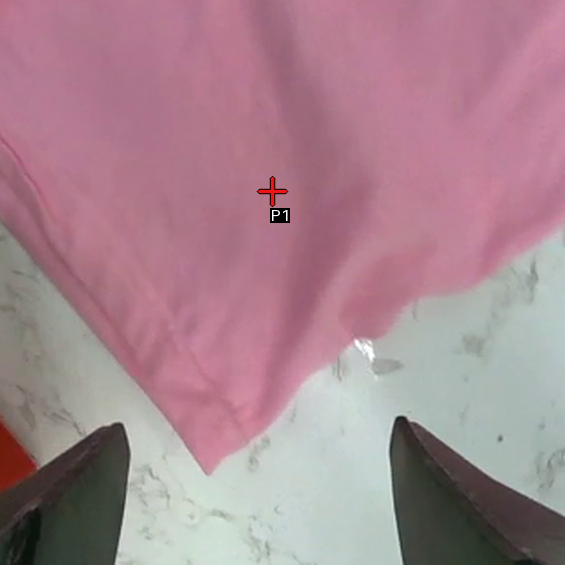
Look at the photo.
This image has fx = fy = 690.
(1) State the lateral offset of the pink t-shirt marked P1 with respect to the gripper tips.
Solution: Right: 5 millimeters
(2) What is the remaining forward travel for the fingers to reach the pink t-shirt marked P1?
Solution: 106 millimeters
